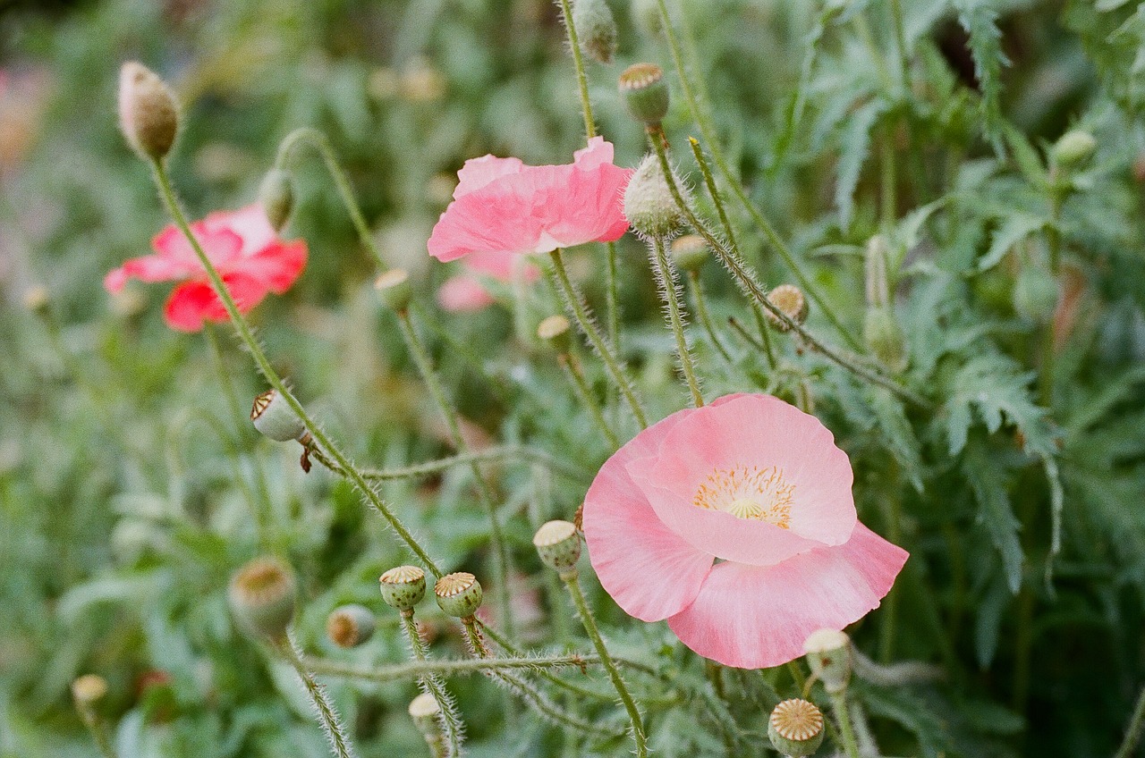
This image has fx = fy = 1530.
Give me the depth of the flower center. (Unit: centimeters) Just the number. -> 35.4
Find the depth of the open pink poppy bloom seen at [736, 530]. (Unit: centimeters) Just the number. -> 31.8
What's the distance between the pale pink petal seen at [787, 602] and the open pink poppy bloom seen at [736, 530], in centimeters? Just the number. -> 2.0
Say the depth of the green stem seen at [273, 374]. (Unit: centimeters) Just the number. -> 34.3
